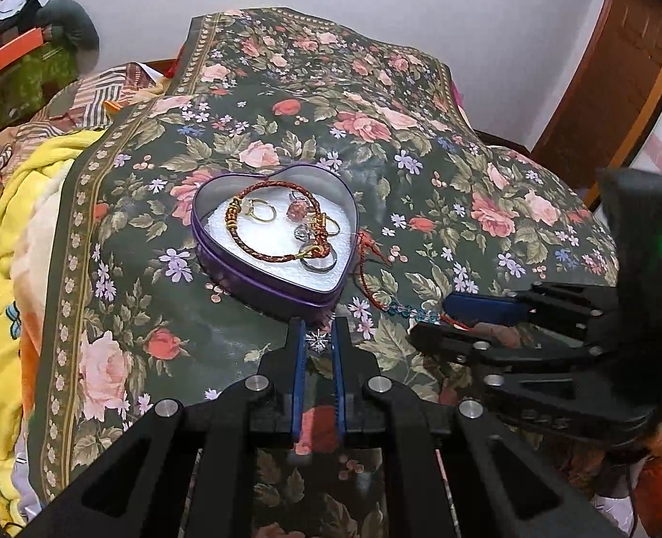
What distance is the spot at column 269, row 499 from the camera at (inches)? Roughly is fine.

About 4 in from the camera.

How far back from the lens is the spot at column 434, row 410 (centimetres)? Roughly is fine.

Its depth is about 7 cm.

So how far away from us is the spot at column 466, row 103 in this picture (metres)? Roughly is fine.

Close to 1.56 m.

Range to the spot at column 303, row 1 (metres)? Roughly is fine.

The camera is 0.95 m from the spot at column 303, row 1.

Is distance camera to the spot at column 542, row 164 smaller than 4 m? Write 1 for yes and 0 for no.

1

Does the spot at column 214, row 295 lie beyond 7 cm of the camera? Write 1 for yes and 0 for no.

1

